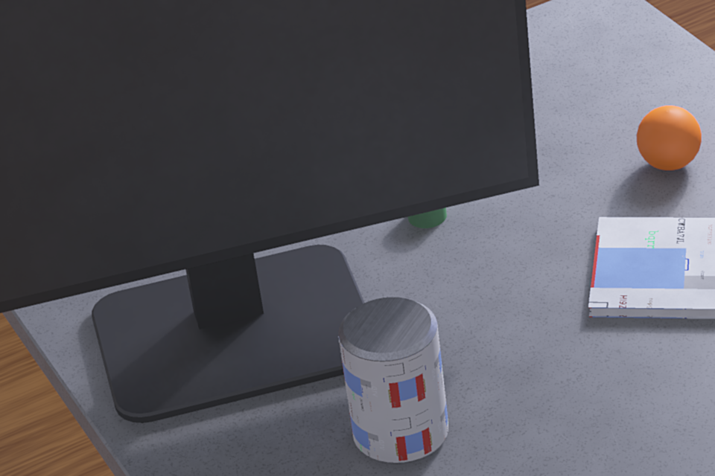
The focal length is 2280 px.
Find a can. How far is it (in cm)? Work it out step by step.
Pixel: (394, 379)
Endpoints: (383, 297), (406, 461)
Size in pixels = sqrt((406 - 383)**2 + (461 - 297)**2) = 166 px
Physical size ~ 12.6 cm
Distance = focal length * physical size / size in pixels = 2280 * 12.6 / 166 = 173.1 cm
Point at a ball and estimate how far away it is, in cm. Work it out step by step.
Pixel: (669, 137)
Endpoints: (636, 137), (701, 137)
Size in pixels = 701 - 636 = 65 px
Physical size ~ 5.6 cm
Distance = focal length * physical size / size in pixels = 2280 * 5.6 / 65 = 196.4 cm
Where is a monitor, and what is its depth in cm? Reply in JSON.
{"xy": [240, 169], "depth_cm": 178.4}
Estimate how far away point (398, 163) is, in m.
1.819
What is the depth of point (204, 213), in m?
1.800
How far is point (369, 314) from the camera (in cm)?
170.6
